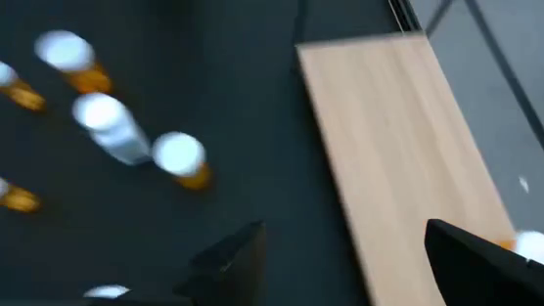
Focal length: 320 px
**If the white-capped orange bottle at (64,50) slid a bit rightward in the camera's view, would the room between it and the gripper become smaller or larger?
(A) larger (B) smaller**
(B) smaller

**If the white-capped orange bottle at (64,50) is dragged toward the white cap at (177,148), which side of the white-capped orange bottle at (64,50) trails, right or left?
(A) right (B) left**
(B) left

